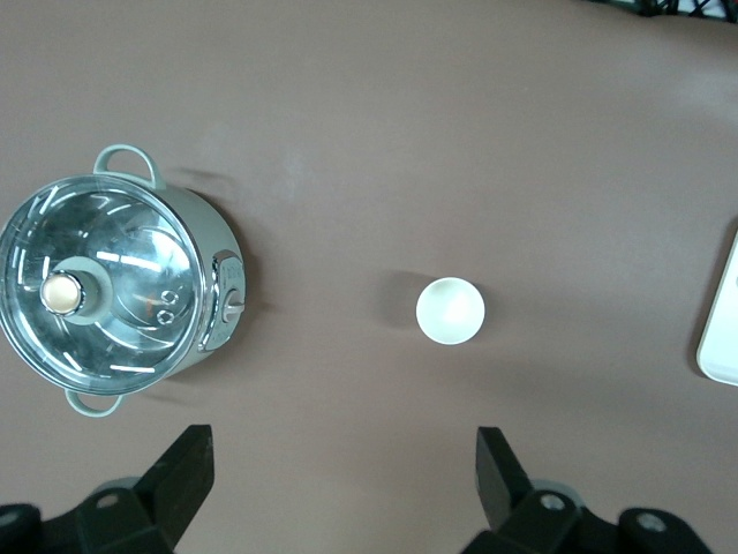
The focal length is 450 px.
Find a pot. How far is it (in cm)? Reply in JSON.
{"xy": [123, 277], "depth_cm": 53.4}
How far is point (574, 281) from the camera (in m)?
0.58
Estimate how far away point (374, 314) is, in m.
0.60
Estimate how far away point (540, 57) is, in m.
0.56
